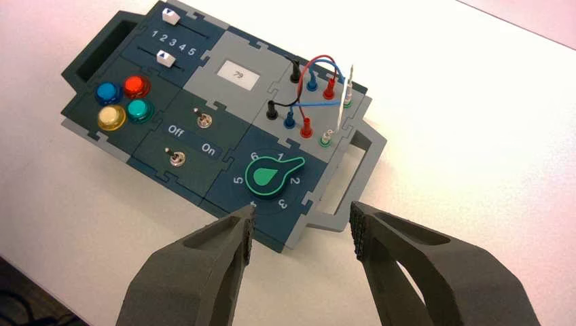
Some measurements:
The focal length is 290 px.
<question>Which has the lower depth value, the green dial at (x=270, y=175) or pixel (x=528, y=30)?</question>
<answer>the green dial at (x=270, y=175)</answer>
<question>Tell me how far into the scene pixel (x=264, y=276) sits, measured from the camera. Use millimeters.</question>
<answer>372 millimetres</answer>
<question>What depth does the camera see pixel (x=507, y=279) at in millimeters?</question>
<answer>72 millimetres</answer>
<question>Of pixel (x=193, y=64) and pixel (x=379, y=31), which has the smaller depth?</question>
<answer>pixel (x=193, y=64)</answer>
